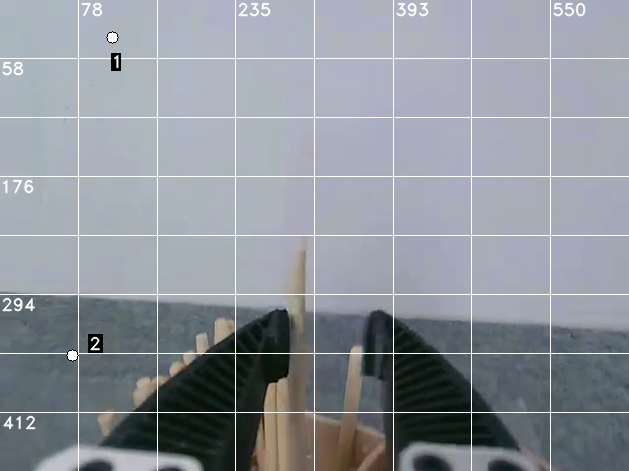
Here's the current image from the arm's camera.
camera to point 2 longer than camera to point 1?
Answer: Yep
